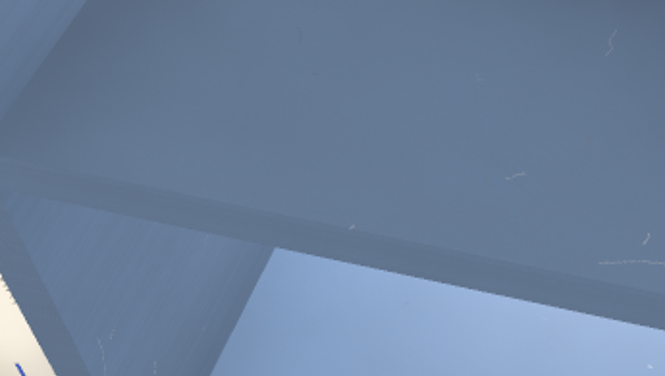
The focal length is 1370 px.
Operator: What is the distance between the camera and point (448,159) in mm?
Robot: 287 millimeters
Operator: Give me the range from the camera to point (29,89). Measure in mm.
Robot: 317 millimeters
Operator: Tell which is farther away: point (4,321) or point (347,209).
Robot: Point (4,321)
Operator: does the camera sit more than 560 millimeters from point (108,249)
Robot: Nope
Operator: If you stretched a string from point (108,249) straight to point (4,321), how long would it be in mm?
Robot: 260 millimeters
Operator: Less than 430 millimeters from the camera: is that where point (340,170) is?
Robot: Yep
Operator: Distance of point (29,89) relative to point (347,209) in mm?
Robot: 82 millimeters
